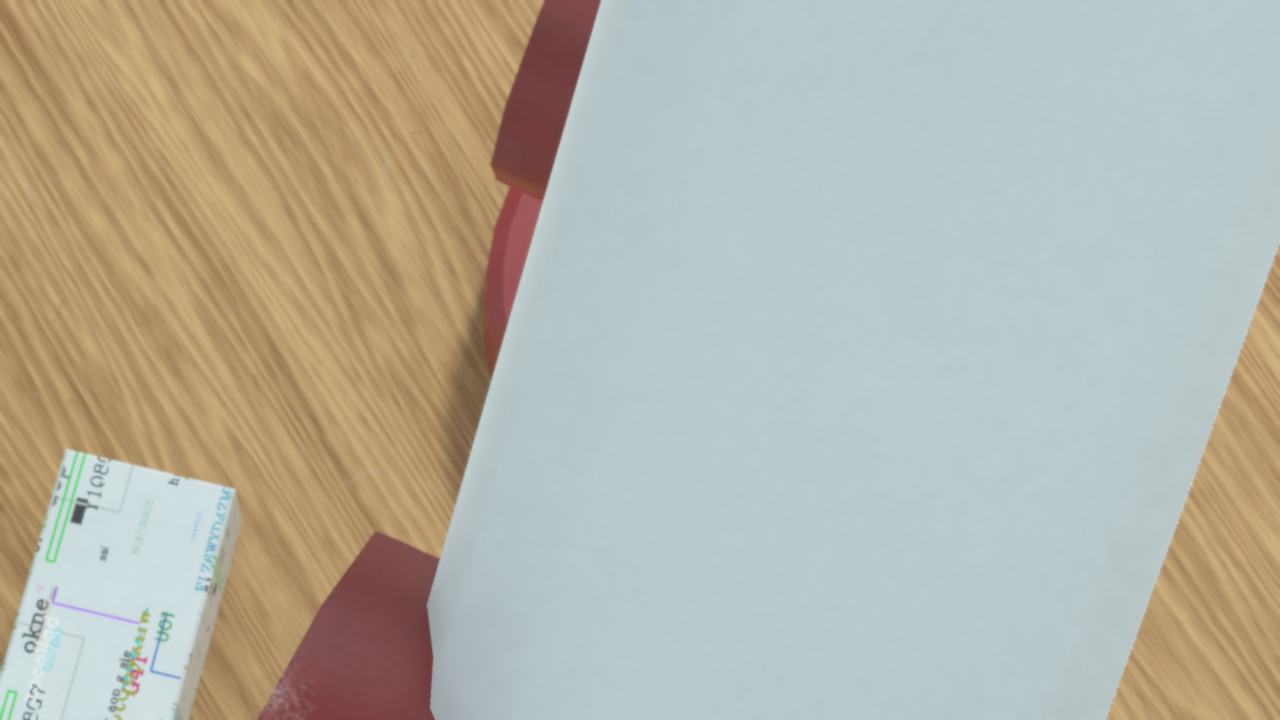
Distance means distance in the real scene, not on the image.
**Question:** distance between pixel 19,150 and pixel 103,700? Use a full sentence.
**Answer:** As the crow flies, pixel 19,150 to pixel 103,700 is 16.1 centimeters.

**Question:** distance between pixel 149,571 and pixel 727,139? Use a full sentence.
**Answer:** As the crow flies, pixel 149,571 to pixel 727,139 is 47.0 centimeters.

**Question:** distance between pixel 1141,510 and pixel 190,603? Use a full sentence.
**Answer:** As the crow flies, pixel 1141,510 to pixel 190,603 is 46.0 centimeters.

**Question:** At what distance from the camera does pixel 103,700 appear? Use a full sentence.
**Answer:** From where the picture was taken, pixel 103,700 is about 72.4 centimeters away.

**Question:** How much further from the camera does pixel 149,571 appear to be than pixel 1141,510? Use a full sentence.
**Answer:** Pixel 149,571 is farther from the camera than pixel 1141,510 by 43.0 centimeters.

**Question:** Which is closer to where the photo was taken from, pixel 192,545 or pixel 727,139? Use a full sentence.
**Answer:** When pixel 192,545 and pixel 727,139 are compared by distance to the camera, the closer is pixel 727,139.

